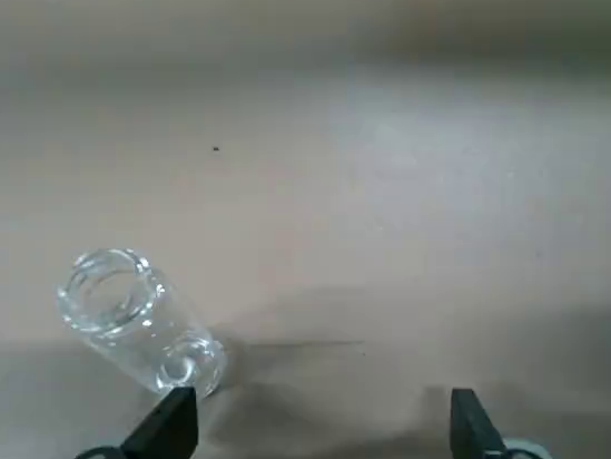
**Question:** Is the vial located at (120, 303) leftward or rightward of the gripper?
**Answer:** left

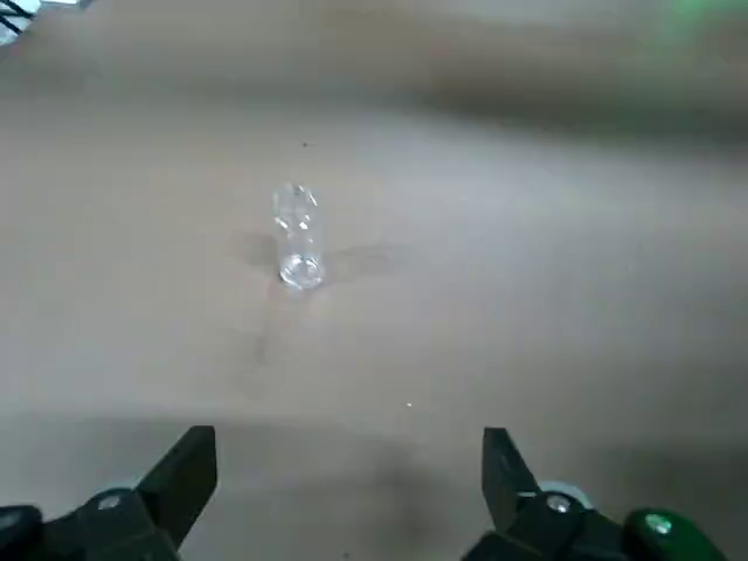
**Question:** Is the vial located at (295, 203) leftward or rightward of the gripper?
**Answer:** left

